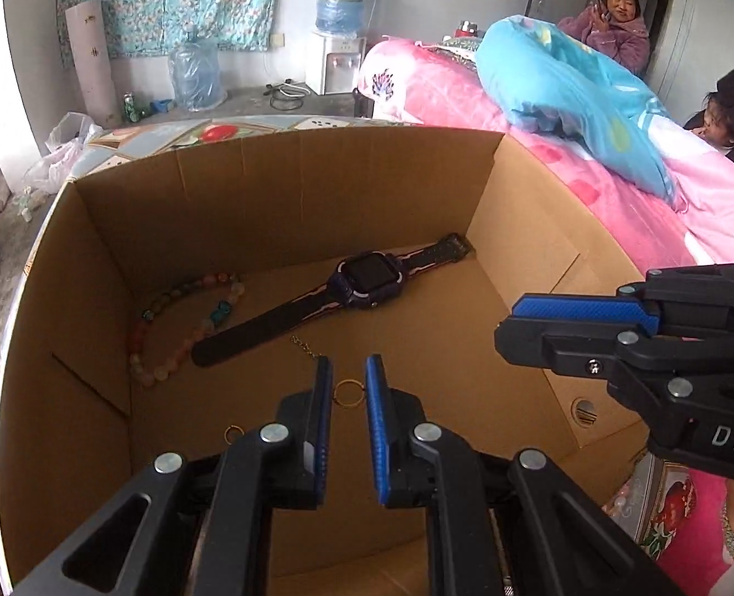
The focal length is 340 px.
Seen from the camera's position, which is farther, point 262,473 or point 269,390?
point 269,390

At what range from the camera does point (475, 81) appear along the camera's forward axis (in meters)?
0.521

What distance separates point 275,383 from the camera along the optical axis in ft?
0.655

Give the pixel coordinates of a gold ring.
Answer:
[347, 393]

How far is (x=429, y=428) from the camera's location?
0.266 ft

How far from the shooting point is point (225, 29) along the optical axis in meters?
1.271

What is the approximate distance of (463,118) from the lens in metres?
0.491

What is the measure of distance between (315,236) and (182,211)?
9.7cm

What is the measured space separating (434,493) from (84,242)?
0.211 m

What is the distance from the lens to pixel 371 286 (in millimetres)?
238

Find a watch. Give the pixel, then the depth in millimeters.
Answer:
(368,281), 240 millimeters

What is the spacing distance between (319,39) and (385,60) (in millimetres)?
1161

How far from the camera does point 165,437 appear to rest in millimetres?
164

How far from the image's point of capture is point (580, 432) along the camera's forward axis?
19.5 centimetres

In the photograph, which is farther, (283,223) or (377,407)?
(283,223)

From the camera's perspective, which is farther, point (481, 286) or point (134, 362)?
point (481, 286)

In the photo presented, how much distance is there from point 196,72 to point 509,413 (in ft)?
6.185

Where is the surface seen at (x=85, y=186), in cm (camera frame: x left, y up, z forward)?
(16.4, 6.5, 14.1)

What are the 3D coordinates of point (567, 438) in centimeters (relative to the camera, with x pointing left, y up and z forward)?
(-14.5, -10.1, 20.0)

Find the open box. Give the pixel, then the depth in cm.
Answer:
[537, 224], 21.2 cm
